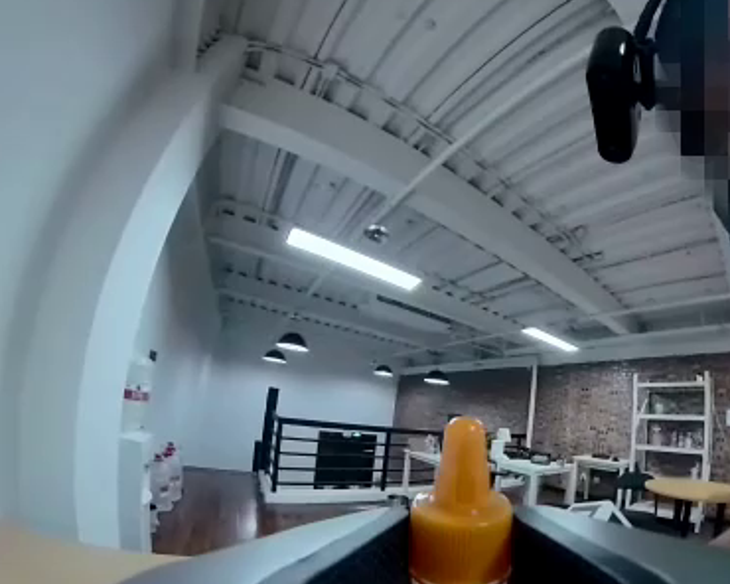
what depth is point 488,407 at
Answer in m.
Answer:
roughly 4.810 meters
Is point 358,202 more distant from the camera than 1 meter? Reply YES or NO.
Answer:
YES
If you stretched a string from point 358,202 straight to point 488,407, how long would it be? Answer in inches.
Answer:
roughly 165.2 inches
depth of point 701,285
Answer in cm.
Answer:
roughly 207.7 centimeters
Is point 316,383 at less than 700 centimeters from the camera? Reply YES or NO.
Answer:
YES
